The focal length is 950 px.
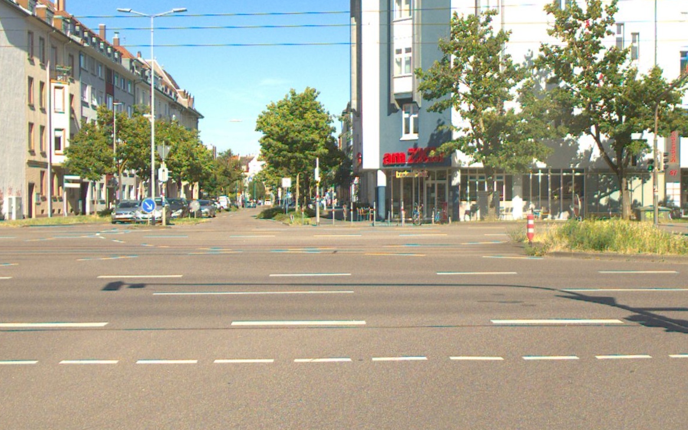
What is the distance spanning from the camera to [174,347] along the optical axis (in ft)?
30.9

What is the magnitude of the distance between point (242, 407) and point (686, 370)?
3805mm

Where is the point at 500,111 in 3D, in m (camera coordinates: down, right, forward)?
(-4.94, 7.83, 47.34)

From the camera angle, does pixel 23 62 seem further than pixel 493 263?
Yes

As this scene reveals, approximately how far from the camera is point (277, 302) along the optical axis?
12.9 metres

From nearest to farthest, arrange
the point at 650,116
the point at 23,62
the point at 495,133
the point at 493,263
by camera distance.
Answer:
the point at 493,263 → the point at 495,133 → the point at 650,116 → the point at 23,62

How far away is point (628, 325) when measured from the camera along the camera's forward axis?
10532 millimetres

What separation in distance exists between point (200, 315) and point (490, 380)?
499cm

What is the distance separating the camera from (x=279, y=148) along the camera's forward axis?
70.1 m

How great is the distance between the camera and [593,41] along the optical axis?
50.3 metres

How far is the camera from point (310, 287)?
48.8 feet

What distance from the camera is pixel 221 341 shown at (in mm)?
9656

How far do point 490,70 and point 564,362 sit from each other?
38.0 metres

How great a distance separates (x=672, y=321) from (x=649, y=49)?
4869 centimetres

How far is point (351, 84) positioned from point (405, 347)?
50.6 m

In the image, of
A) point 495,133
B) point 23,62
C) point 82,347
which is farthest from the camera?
point 23,62

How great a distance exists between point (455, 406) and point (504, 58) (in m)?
39.9

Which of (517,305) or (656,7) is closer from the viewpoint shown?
(517,305)

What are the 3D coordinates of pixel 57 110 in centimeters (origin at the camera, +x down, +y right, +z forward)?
(-794, -2274, 7658)

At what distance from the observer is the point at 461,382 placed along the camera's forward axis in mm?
7608

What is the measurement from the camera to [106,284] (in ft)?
51.7

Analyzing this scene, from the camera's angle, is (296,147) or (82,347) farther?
(296,147)

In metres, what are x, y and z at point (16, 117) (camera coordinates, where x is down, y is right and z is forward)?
(-6.46, -22.79, 67.18)
